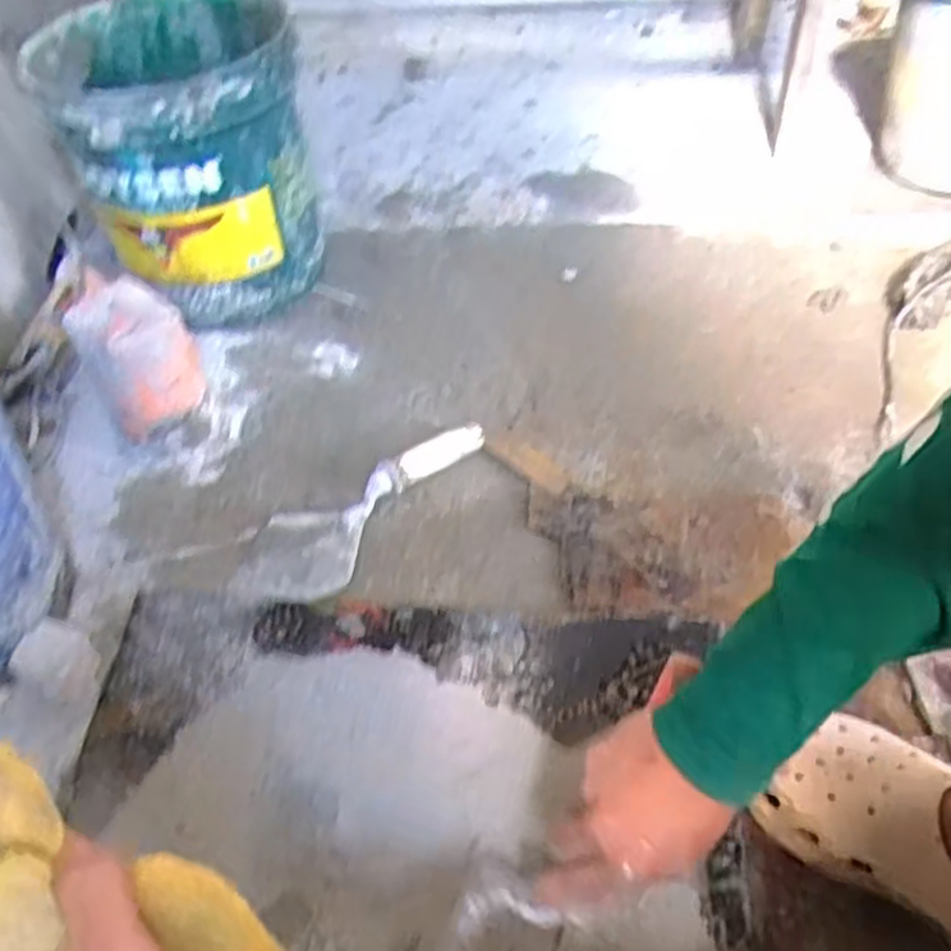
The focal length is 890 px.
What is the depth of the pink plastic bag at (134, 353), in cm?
91.7
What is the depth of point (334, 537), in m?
0.876
